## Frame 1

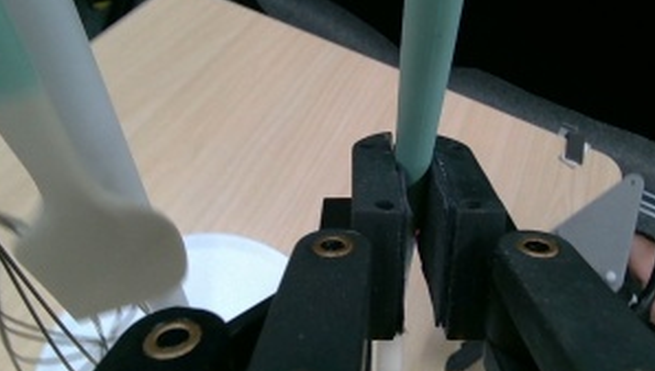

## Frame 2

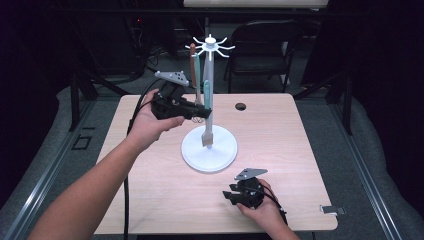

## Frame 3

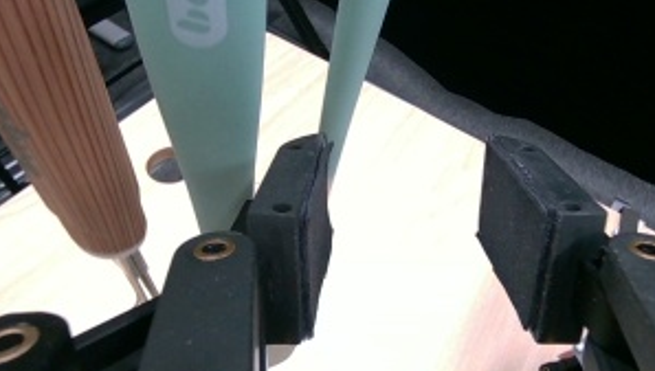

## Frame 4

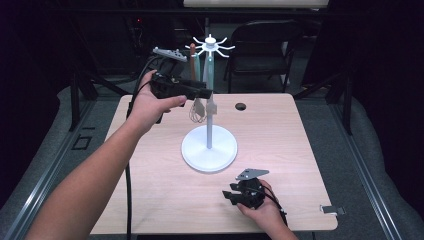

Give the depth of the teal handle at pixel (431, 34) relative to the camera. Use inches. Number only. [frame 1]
3.0

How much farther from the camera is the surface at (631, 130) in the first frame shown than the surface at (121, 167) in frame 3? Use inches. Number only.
44.6

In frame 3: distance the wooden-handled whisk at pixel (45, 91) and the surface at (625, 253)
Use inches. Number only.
3.9

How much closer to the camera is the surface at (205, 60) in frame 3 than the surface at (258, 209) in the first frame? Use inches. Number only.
14.8

